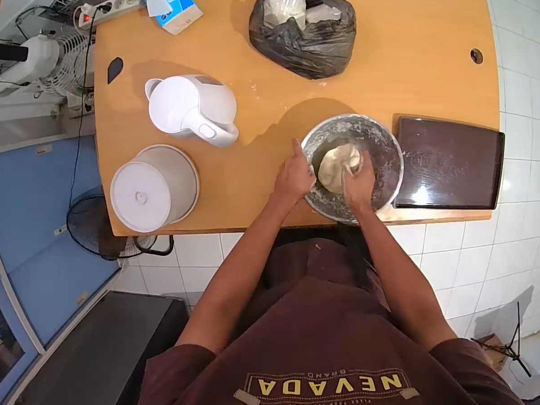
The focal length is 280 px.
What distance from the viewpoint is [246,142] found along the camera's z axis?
0.674 meters

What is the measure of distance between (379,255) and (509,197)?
5.559 ft

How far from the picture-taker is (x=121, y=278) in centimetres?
153.1

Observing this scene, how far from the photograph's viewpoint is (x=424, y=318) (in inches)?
13.67

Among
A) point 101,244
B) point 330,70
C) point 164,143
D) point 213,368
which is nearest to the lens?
point 213,368

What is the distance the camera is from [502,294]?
151.2cm

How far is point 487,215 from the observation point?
0.656 meters

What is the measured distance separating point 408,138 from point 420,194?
0.160 meters

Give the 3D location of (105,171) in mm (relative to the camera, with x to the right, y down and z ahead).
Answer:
(-505, -99, 742)

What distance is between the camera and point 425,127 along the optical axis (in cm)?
61.8

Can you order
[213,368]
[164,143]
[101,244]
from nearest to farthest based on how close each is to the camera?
1. [213,368]
2. [164,143]
3. [101,244]

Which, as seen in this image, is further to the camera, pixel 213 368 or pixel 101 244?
pixel 101 244

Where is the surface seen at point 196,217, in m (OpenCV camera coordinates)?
(-0.196, 0.038, 0.721)

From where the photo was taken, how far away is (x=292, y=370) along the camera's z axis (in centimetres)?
25.4

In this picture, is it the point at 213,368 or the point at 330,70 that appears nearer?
the point at 213,368

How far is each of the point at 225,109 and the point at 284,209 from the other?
0.967 ft

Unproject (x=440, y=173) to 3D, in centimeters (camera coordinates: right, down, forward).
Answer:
(45.7, -8.4, 64.1)

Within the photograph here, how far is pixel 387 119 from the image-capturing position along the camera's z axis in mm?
621

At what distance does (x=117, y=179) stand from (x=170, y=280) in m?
1.361

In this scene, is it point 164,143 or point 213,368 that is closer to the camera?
point 213,368

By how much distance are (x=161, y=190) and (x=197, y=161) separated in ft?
0.445

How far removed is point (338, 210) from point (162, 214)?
41.3cm

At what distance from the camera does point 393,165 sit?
0.595 meters
